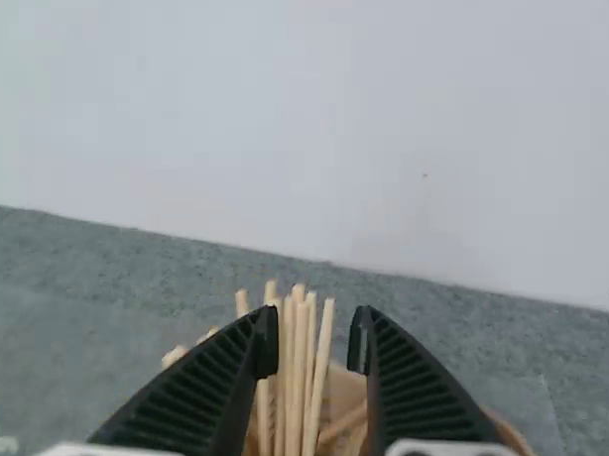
> closest to cam between pixel (322, 28) and pixel (482, 318)?
pixel (322, 28)
> Give the depth of pixel (548, 120) relative to the camera.
14.1 inches
> How far do you reckon pixel (11, 246) is from pixel (134, 194)?
4.8 inches
> How much more depth does pixel (11, 246) have than pixel (41, 365)?
3.2 inches
> How much farther than pixel (61, 11) is pixel (134, 194) from the camera?
4.8 inches
> Distance between pixel (61, 11) and pixel (322, 28) please
8.0 inches
> Judging from the image, how far is pixel (548, 120) from pixel (41, 365)?
17.6 inches
